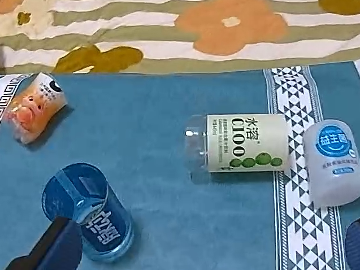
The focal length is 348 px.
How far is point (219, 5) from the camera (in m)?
0.941
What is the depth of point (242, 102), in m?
0.458
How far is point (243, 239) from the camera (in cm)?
33.7
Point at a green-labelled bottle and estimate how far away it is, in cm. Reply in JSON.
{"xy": [244, 145], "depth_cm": 34.6}
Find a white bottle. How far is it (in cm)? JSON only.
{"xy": [335, 161], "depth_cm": 32.3}
